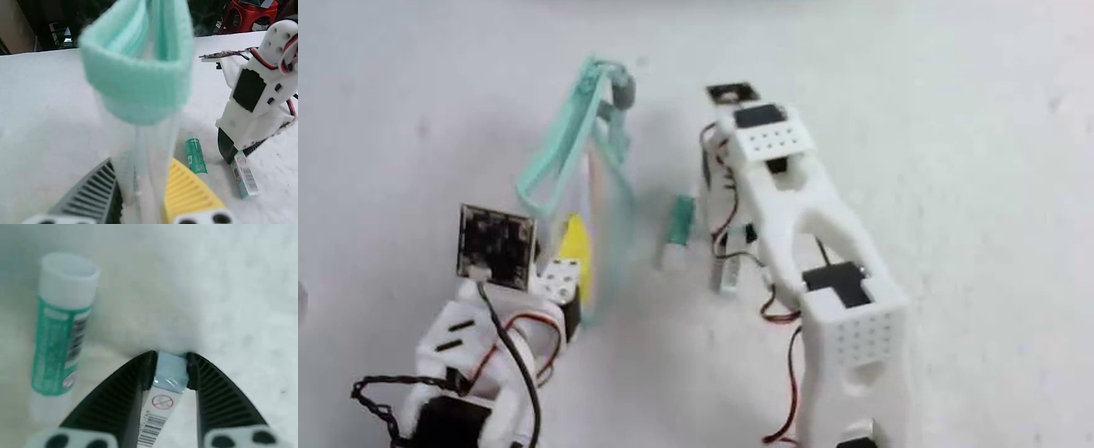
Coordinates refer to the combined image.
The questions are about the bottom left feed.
Q: How wide should I open the fingers to get around the small white stick at <163, 398>? Roughly is fine.
A: 2cm
